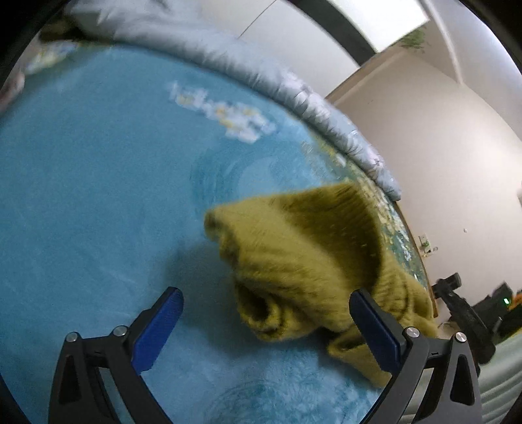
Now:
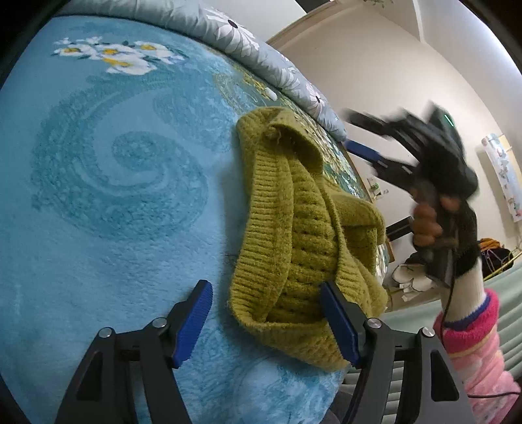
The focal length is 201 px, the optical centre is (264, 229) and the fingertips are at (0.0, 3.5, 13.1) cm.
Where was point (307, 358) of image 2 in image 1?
[365, 372]
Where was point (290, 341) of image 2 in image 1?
[358, 359]
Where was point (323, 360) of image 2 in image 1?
[375, 374]
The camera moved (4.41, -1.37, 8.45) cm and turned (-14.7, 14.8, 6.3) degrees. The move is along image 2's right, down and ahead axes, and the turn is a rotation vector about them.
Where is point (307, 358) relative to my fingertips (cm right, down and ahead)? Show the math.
Same point in image 1: (365, 372)
Lens distortion: too large to triangulate
Estimated depth ≈ 13.0 cm
Right of the camera ≈ 3.4 cm
Down from the camera ≈ 10.1 cm
From the fingertips = (right, down, depth) - fingertips = (3.4, 10.1, 13.0) - (0.0, 3.5, 13.1) = (3.4, 6.6, -0.1) cm
Between the fingers? no
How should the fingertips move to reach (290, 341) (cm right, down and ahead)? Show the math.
Same point in image 1: (358, 359)
Lens distortion: too large to triangulate
Estimated depth ≈ 12.1 cm
Right of the camera ≈ 1.8 cm
Down from the camera ≈ 7.7 cm
From the fingertips = (right, down, depth) - fingertips = (1.8, 7.7, 12.1) - (0.0, 3.5, 13.1) = (1.8, 4.2, -1.0) cm
Between the fingers? no
